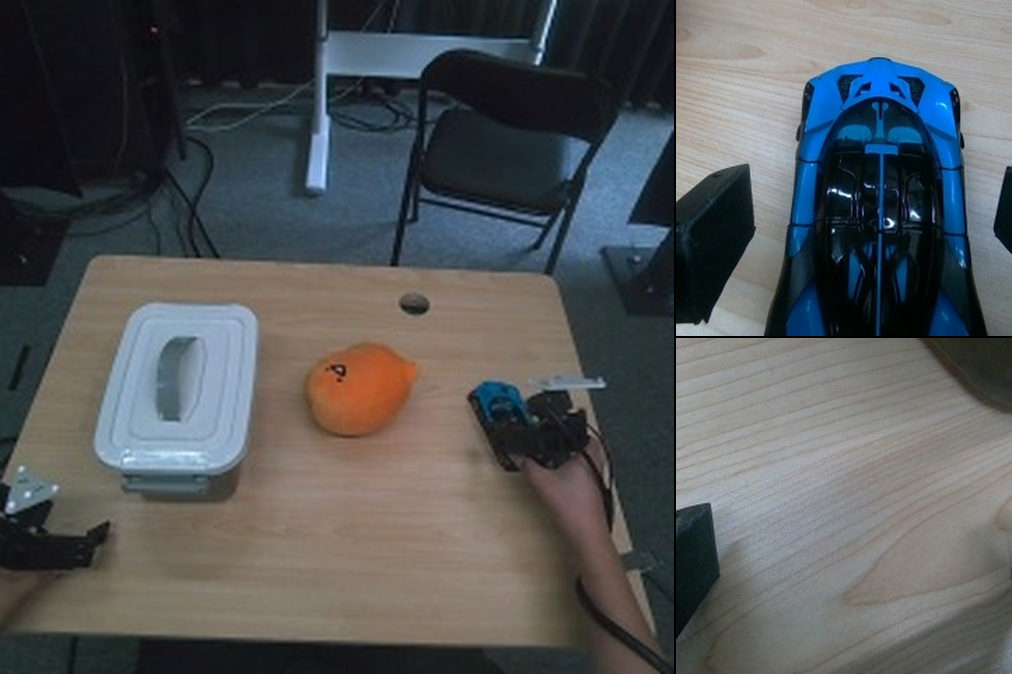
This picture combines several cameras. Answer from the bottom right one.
How far from the camera would you say the spot at pixel (816,430) is? Answer in centimeters. Roughly is fine.
Answer: The camera is 12 centimetres from the spot at pixel (816,430).
Range to the spot at pixel (771,603)? Answer in centimeters. Roughly is fine.
Answer: 9 centimetres from the camera.
What is the Euclidean distance between the spot at pixel (755,628) and the spot at pixel (816,430)? Answer in centimeters. Roughly is fine.
Answer: 7 centimetres
